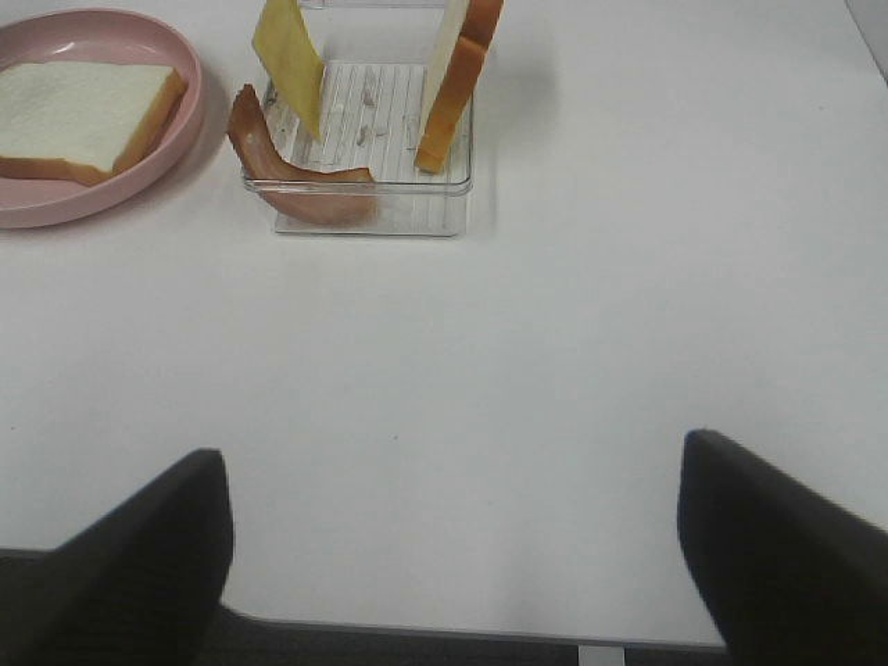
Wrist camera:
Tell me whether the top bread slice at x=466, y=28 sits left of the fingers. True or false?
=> False
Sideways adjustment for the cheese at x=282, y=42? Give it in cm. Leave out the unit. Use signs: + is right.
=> -9.7
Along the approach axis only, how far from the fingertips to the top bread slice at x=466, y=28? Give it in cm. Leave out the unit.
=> 30.3
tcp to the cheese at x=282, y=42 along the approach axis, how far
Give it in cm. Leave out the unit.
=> 38.6
